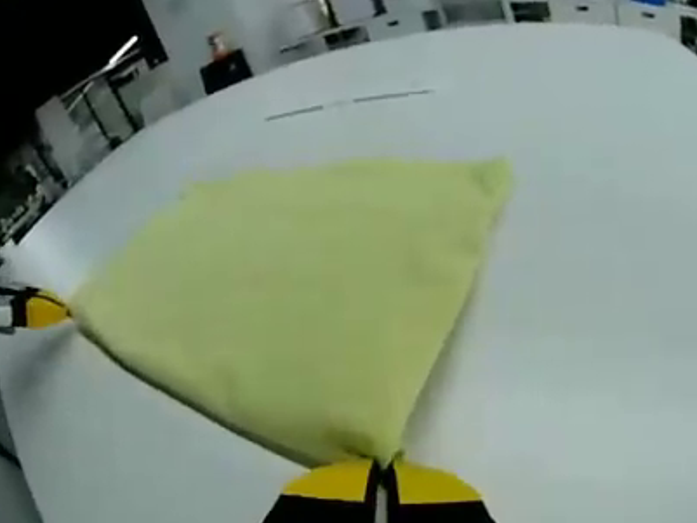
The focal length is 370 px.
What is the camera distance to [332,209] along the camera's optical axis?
0.831 ft

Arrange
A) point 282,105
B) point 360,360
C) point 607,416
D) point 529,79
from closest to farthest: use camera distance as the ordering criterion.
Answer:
point 607,416
point 360,360
point 529,79
point 282,105

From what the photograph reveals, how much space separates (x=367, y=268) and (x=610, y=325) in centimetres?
12.5

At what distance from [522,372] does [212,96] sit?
1.501 m

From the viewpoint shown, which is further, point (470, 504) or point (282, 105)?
point (282, 105)

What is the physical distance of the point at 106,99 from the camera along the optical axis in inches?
177.29

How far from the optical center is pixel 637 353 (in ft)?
0.376

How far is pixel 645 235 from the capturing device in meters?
0.156

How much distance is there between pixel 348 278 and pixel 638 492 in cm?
16.7

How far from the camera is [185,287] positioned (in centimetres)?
24.9

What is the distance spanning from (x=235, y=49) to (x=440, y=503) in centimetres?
320.3

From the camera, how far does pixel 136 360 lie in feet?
0.696

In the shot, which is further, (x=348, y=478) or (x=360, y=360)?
(x=360, y=360)

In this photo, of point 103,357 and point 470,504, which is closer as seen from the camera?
point 470,504

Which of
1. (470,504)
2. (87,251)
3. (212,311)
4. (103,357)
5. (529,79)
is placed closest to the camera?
(470,504)

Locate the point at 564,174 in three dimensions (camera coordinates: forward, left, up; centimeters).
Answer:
(21.8, -14.6, 6.3)

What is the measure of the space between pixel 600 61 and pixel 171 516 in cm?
66.2

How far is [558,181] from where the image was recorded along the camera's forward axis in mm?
214

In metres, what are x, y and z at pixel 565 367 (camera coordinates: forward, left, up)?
(0.126, -0.088, -0.042)

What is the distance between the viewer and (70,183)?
14.232 ft

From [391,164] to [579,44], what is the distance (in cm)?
51.9

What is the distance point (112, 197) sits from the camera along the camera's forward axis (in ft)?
2.258

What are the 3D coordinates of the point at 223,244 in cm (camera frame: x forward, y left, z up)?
(27.6, 9.8, 1.5)
